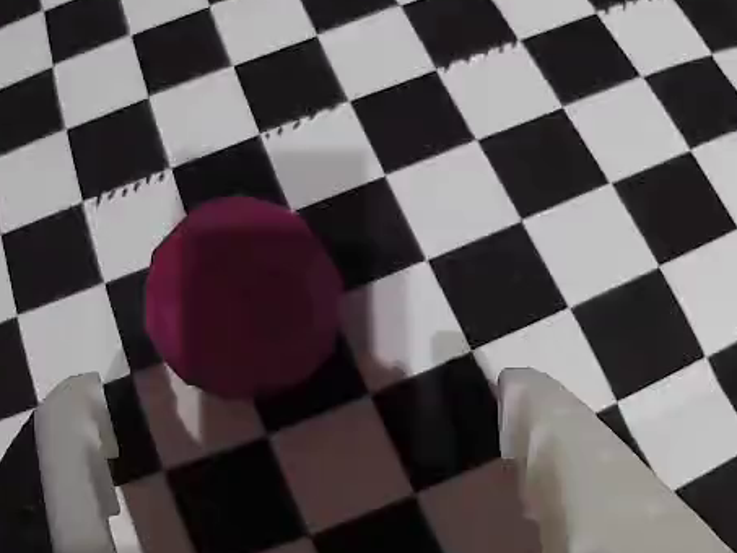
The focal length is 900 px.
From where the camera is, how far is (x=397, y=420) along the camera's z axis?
0.517 ft

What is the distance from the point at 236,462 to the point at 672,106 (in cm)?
11.6

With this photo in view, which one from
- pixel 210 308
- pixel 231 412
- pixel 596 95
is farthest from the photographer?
pixel 596 95

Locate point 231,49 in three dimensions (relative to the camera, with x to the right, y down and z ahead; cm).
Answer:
(-3.1, -5.0, 19.3)

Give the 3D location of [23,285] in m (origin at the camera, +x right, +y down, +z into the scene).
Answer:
(-0.071, 0.002, 0.171)

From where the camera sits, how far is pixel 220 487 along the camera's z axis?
0.154m

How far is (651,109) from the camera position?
18.0 centimetres

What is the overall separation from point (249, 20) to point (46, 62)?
0.167ft

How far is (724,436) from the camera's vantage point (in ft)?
0.499

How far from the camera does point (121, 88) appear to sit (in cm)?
19.0

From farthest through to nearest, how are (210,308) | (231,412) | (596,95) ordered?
(596,95) > (231,412) > (210,308)

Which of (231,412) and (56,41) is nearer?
(231,412)

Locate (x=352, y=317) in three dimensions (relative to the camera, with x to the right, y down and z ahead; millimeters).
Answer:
(-3, 8, 166)

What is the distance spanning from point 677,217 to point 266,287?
0.278 ft

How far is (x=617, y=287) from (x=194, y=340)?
0.261ft

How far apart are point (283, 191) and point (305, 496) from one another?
0.061 metres

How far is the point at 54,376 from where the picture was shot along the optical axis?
6.40 inches

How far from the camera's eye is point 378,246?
0.172m

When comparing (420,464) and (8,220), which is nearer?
(420,464)

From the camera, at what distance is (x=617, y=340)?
6.33 inches

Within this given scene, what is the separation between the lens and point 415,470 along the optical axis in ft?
0.504

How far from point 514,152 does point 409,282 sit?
0.116 feet

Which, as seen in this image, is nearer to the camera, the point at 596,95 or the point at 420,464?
the point at 420,464
